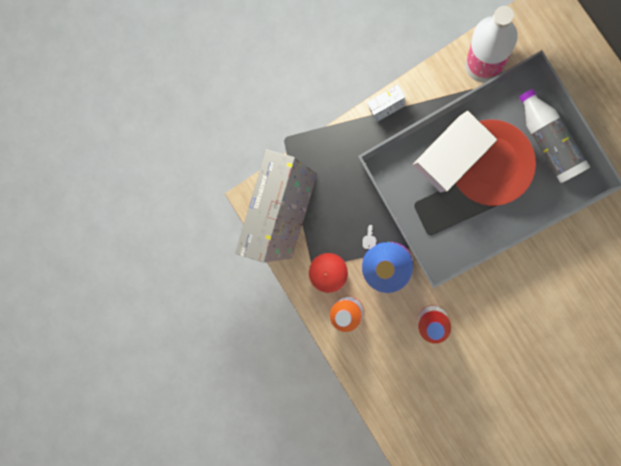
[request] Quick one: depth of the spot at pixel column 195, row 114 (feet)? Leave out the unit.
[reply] 7.1
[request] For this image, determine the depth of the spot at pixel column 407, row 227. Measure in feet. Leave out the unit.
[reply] 4.6
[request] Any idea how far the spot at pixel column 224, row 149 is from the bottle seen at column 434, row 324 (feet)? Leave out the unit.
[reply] 3.7
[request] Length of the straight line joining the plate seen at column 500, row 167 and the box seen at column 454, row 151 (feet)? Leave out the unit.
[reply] 0.4
